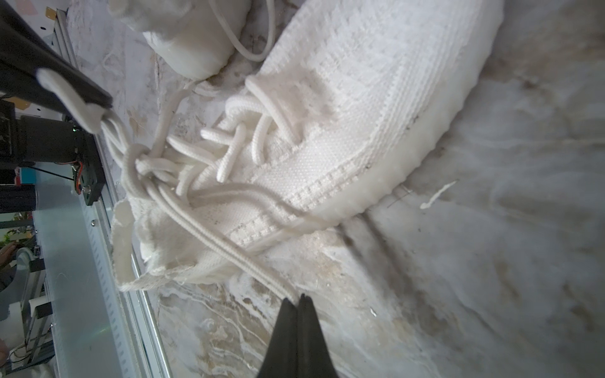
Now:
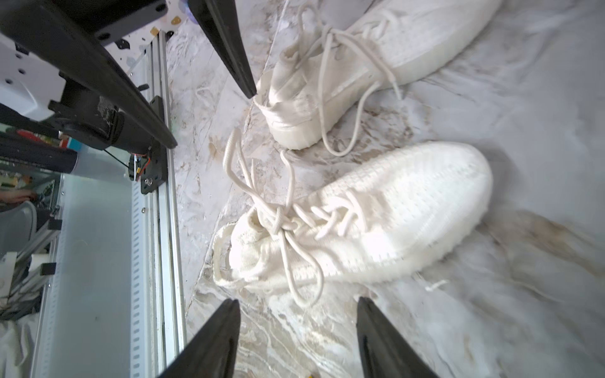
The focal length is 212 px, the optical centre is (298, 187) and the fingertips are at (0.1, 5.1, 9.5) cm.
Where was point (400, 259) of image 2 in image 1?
[363, 169]
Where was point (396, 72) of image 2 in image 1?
out of view
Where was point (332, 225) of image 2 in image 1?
[238, 149]
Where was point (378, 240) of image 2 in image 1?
[322, 150]
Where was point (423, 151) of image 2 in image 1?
out of view
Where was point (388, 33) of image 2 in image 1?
out of view
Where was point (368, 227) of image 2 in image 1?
[299, 134]
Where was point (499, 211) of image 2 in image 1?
[526, 24]
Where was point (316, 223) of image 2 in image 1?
[215, 155]
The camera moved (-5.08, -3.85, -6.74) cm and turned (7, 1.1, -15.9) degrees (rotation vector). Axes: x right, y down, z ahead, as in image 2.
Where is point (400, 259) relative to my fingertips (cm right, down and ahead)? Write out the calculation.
Match in image 1: (363, 169)
Lens distortion: small, but non-square pixels can throw off triangulation
Estimated depth ≈ 15.9 cm
Right of the camera ≈ 7.7 cm
Down from the camera ≈ 5.0 cm
Offset = (right, down, depth) − fingertips = (7.7, 5.0, 15.9) − (0.1, 5.1, 9.5) = (7.6, -0.1, 6.4) cm
Would the fingertips close on that exact spot? no
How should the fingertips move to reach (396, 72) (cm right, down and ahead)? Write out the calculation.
Match in image 1: out of view, so can't triangulate
Estimated depth ≈ 19.3 cm
Right of the camera ≈ 9.0 cm
Down from the camera ≈ -9.8 cm
Offset = (right, down, depth) − fingertips = (9.0, -9.8, 19.3) − (0.1, 5.1, 9.5) = (8.9, -14.9, 9.8) cm
Would the fingertips close on that exact spot? no
